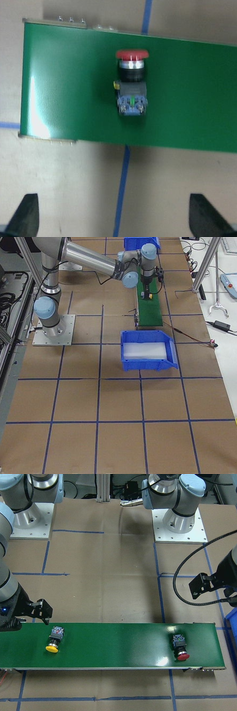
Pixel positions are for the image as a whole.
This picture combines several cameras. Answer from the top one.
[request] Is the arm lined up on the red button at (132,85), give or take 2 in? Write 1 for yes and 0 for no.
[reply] 0
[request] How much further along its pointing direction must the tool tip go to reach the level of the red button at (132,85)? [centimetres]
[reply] About 16.5 cm along the axis.
